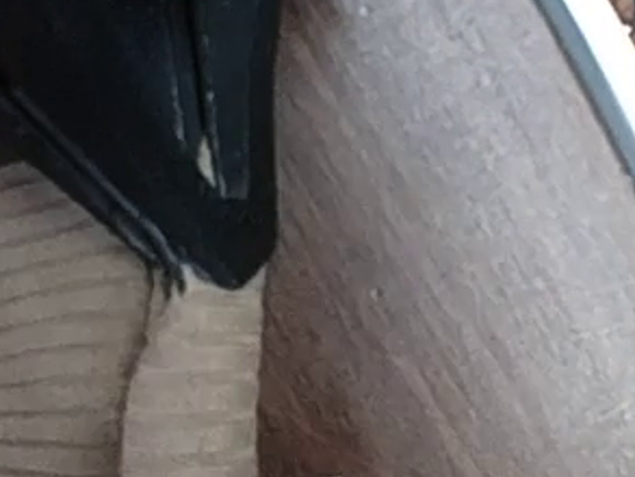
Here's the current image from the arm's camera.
Measured in 3D, the distance from the spot at [300, 172] to the spot at [81, 150] is 5.5 cm.
The camera is separated from the spot at [94, 3] by 8.6 cm.
The camera depth at the spot at [399, 176] is 14.7 cm.
The depth of the spot at [534, 61] is 14.7 cm.
In camera coordinates, the spot at [300, 172] has a depth of 14.8 cm.
